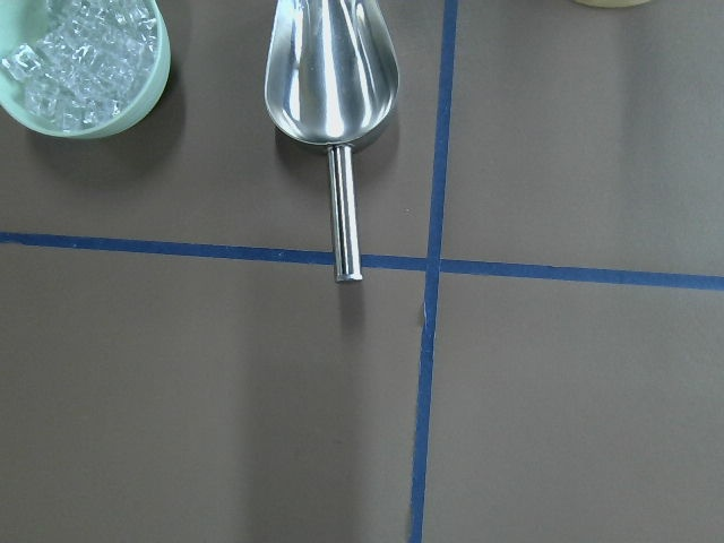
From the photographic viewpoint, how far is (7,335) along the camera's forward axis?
1.387ft

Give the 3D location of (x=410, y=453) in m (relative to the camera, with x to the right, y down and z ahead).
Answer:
(0.035, 0.137, 0.391)

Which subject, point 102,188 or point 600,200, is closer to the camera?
point 600,200

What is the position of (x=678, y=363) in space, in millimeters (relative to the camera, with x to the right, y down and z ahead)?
(228, 68, 378)

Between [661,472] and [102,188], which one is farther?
[102,188]

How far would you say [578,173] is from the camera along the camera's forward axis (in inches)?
15.41

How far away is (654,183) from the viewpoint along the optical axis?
386mm

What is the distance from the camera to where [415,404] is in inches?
15.45

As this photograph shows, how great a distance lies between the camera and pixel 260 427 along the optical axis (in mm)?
401

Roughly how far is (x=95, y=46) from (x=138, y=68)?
41mm

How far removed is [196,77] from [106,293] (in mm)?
188

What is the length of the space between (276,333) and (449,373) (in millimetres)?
135

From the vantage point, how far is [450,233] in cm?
39.7

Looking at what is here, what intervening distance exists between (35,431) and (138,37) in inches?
12.50

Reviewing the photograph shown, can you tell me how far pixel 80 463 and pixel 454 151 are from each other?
38.1cm

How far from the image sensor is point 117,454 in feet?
1.343

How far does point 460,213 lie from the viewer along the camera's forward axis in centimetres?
39.7

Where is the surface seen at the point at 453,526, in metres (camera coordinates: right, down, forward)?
(0.066, 0.189, 0.385)

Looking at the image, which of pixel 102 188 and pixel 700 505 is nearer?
pixel 700 505

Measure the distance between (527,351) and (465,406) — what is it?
62 mm

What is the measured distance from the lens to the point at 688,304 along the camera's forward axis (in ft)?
1.246
